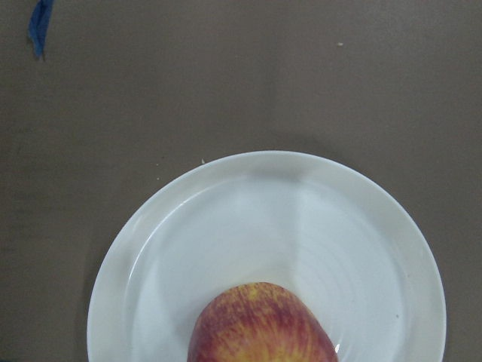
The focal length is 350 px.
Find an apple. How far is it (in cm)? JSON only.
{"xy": [257, 322], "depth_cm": 13.7}
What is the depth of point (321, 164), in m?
0.178
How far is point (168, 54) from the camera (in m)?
0.188
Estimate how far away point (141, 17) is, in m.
0.186
